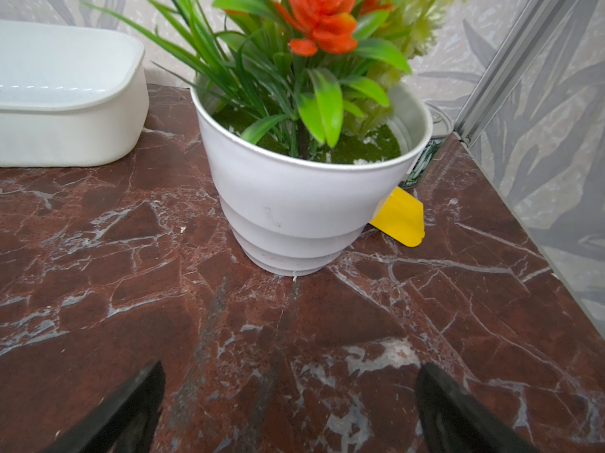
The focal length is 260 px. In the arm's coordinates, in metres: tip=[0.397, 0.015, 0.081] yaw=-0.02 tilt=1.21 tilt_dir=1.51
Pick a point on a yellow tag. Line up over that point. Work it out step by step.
Yellow tag: pixel (401, 223)
Where the gripper would land: (275, 410)
Gap right in the picture: about 0.114 m
Gap up in the picture: about 0.141 m
Picture right, in the arm's axes = (cos(yaw), sin(yaw)) = (cos(-0.02), sin(-0.02)) = (1.000, -0.020)
Picture up, in the arm's axes = (-sin(yaw), cos(yaw)) = (0.020, 1.000)
Move = gap right * picture right + gap up * picture up = 0.114 * (1.000, -0.020) + 0.141 * (0.020, 1.000) = (0.117, 0.139) m
Goal = tip + move = (0.397, 0.015) + (0.117, 0.139) = (0.514, 0.154) m
Length of the move = sqrt(0.117^2 + 0.139^2) = 0.182 m
Lined up to begin with (within 0.02 m)? 0.182 >= 0.02, so no
